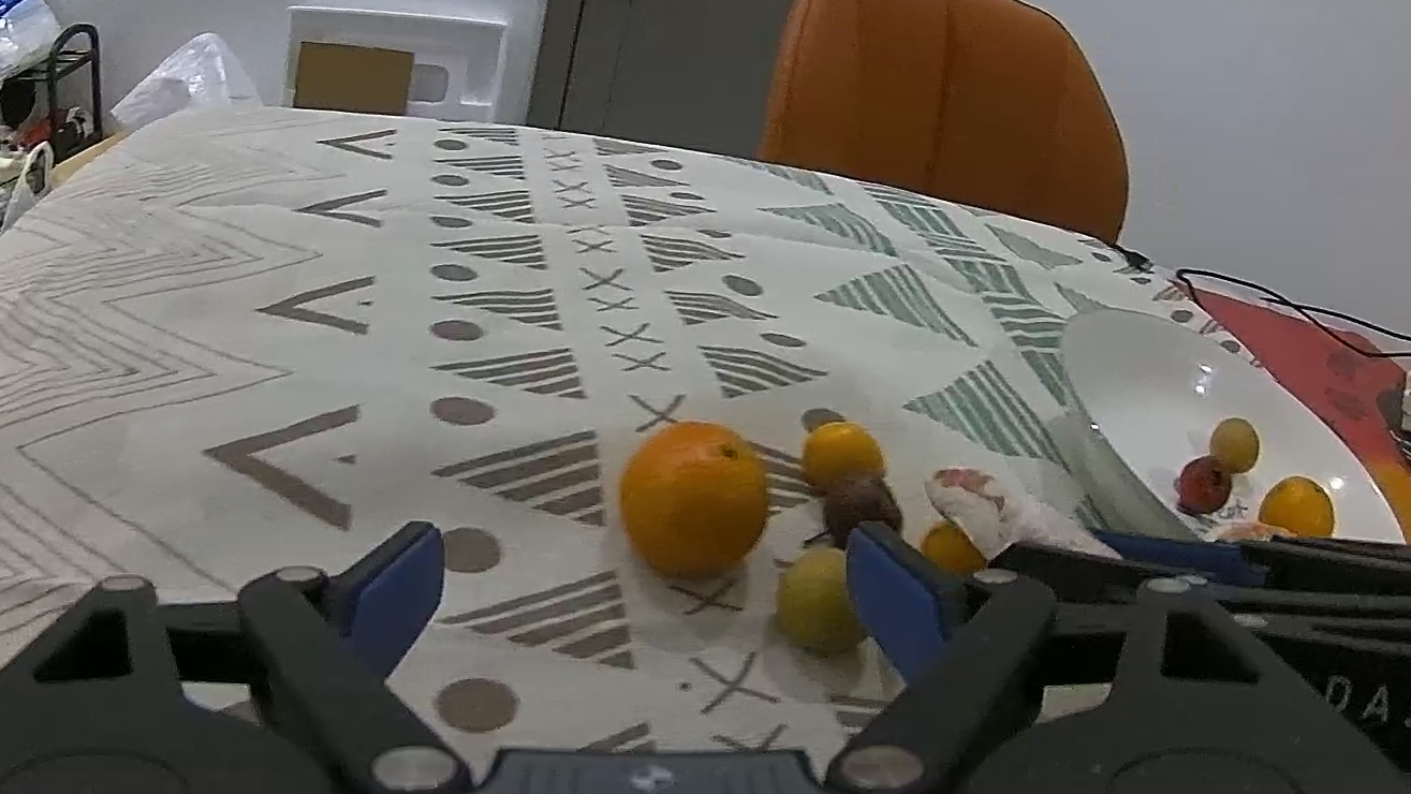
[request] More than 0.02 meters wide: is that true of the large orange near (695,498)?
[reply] Yes.
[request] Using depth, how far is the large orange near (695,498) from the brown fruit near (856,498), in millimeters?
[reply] About 57 millimeters.
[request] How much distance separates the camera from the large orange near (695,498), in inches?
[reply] About 7.8 inches.
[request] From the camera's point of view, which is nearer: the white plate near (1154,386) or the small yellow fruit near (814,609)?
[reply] The small yellow fruit.
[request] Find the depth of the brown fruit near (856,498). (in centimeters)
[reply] About 22.6 centimeters.
